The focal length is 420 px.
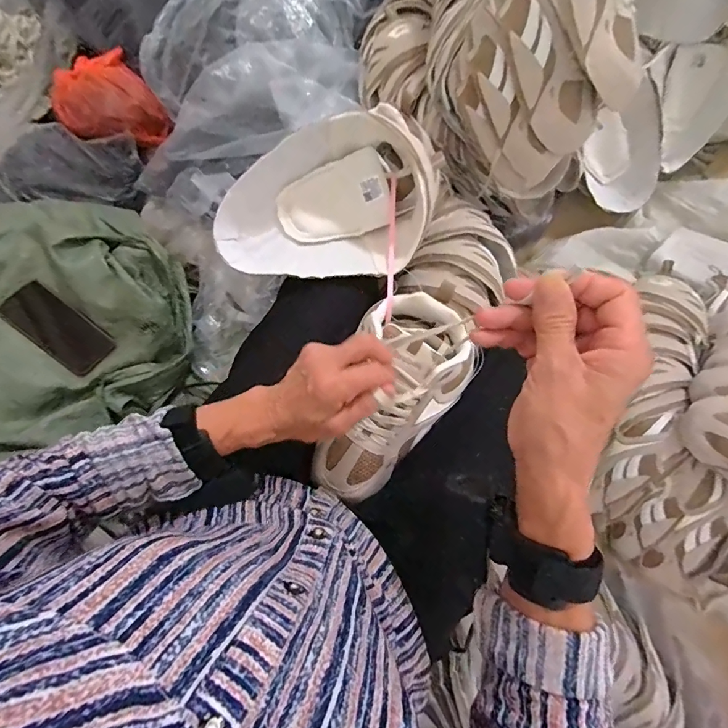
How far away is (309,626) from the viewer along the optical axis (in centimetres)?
22.5

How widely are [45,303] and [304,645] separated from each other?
28.96 inches

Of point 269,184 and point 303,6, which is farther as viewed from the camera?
point 303,6

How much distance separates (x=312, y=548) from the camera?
0.316 m

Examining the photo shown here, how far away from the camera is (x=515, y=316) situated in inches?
9.86

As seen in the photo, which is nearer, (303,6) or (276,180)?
(276,180)

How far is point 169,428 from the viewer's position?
34.2 cm

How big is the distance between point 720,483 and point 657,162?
1.926 ft

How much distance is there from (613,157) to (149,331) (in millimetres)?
925

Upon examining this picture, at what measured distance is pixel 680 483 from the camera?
0.639 m

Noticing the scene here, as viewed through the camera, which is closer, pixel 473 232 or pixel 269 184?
pixel 269 184

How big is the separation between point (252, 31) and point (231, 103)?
0.131 metres

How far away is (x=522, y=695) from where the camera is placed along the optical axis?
243 millimetres

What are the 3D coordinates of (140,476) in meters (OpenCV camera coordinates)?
(-0.178, 0.089, 0.331)

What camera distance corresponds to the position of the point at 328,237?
0.500 meters

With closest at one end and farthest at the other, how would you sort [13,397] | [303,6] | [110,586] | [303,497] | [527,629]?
[110,586]
[527,629]
[303,497]
[13,397]
[303,6]

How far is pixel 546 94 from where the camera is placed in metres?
0.487

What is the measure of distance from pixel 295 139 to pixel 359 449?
33.3 centimetres

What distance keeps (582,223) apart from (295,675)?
987mm

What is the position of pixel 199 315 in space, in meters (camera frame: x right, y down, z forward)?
(-0.296, -0.087, 0.748)

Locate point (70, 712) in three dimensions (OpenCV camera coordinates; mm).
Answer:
(-104, 124, 148)

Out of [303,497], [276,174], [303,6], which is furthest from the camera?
[303,6]

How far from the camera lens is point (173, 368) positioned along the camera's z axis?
0.702 metres
